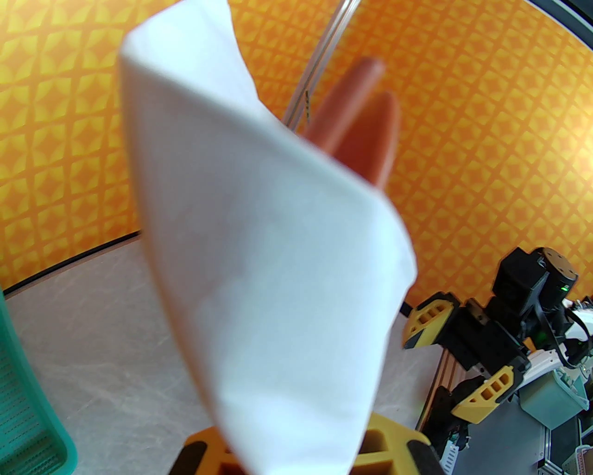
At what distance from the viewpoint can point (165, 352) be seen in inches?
18.03

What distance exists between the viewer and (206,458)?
0.175ft

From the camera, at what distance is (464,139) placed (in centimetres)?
62.2

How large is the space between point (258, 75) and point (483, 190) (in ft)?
1.960

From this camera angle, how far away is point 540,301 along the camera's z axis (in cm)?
25.8

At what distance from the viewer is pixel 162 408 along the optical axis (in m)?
0.383

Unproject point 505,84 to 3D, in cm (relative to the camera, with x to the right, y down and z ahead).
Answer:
(47.9, -37.6, 51.1)

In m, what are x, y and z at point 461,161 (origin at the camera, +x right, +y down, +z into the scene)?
(0.388, -0.204, 0.645)

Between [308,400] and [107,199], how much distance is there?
61.1 centimetres

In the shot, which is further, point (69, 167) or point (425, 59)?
point (425, 59)

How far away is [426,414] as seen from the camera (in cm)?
55.4

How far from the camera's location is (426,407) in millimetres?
570

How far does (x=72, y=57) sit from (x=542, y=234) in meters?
0.998

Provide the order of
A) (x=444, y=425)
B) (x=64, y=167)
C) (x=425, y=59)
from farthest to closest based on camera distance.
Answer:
(x=425, y=59) > (x=444, y=425) > (x=64, y=167)

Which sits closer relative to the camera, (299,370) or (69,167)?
(299,370)

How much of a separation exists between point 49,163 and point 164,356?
1.233 feet

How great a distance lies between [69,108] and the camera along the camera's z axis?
331 millimetres

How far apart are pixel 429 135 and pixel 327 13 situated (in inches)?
16.37

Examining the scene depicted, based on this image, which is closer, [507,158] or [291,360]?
[291,360]

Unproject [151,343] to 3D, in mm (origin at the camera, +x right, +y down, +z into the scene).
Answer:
(-245, 161, 458)

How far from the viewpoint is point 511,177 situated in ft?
1.917

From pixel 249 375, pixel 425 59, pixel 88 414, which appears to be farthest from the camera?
pixel 425 59

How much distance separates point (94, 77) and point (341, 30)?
0.623 metres
